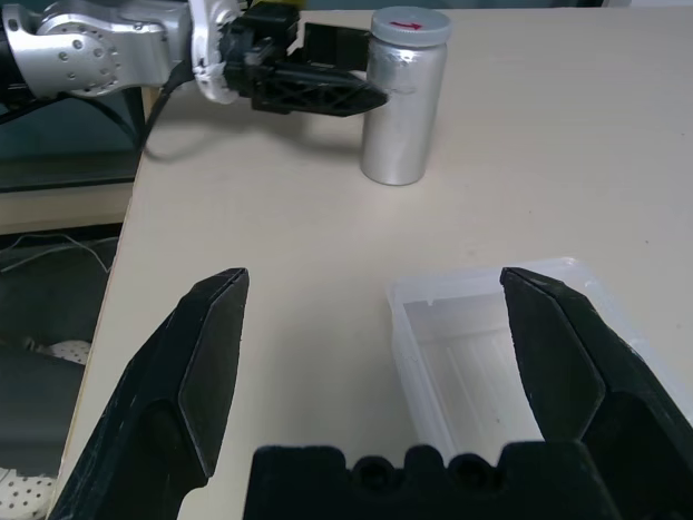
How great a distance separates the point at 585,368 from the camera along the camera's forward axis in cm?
8.3

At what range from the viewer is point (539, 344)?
0.336 feet

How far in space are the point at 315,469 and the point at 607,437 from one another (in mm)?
55

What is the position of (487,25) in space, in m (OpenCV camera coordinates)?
(0.209, -0.349, 0.647)

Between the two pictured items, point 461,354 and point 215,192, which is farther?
point 215,192

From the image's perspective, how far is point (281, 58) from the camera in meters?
0.30

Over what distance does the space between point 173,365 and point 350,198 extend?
25.6cm

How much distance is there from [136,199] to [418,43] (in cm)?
22.3

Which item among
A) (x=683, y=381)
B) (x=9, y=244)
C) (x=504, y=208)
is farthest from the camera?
(x=9, y=244)

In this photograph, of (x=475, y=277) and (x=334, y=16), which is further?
(x=334, y=16)

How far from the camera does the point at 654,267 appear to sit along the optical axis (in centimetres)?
27.4

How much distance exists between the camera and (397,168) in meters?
0.33

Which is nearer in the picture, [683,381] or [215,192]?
[683,381]

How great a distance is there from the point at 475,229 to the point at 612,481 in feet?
0.77

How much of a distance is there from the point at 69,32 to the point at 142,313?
194 mm

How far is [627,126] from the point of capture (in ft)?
1.36

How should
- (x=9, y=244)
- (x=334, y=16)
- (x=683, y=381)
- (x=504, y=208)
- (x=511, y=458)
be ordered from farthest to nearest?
(x=9, y=244), (x=334, y=16), (x=504, y=208), (x=683, y=381), (x=511, y=458)

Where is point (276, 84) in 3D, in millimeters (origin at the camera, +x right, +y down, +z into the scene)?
(-46, -117, 289)

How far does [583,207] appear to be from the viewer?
32.0 centimetres

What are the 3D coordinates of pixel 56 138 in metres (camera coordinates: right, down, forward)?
(-0.957, -0.401, 1.418)

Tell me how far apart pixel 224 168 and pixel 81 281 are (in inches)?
45.17

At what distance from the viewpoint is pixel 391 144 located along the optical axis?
317 millimetres

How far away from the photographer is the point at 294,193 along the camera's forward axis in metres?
0.33
